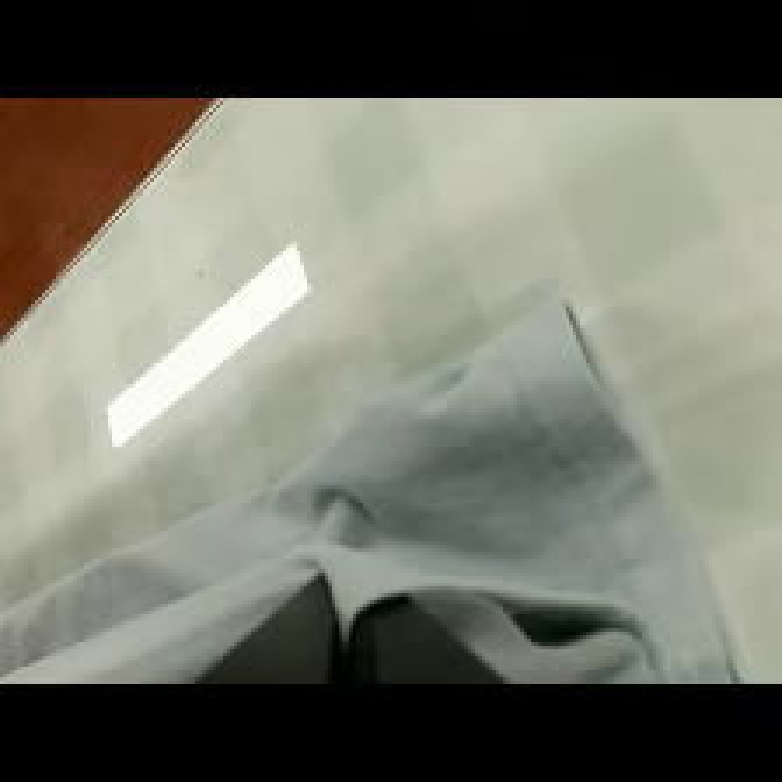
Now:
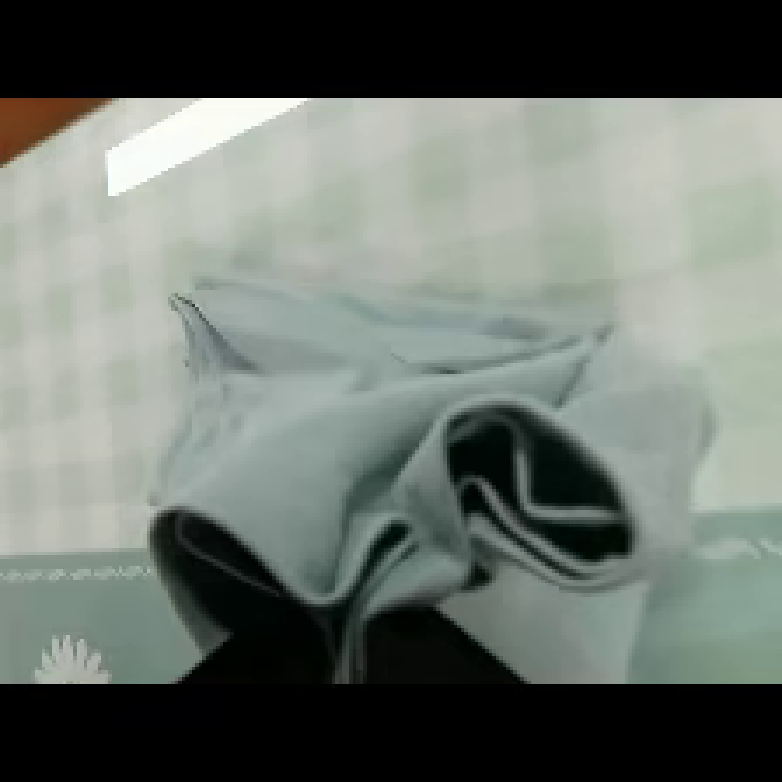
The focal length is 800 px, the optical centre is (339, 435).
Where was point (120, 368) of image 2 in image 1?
out of view
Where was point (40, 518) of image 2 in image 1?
out of view
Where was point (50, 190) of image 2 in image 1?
out of view
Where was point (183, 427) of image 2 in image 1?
out of view
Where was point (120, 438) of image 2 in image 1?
out of view
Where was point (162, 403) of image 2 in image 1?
out of view
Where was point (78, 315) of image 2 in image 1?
out of view
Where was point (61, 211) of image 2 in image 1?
out of view
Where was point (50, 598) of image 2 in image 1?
out of view
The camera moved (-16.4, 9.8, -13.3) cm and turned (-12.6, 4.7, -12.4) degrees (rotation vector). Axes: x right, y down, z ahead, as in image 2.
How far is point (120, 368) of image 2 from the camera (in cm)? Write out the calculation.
Match in image 1: out of view, so can't triangulate
Depth by eye ≈ 68.1 cm
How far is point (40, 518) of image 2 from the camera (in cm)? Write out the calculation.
Match in image 1: out of view, so can't triangulate
Depth by eye ≈ 74.3 cm
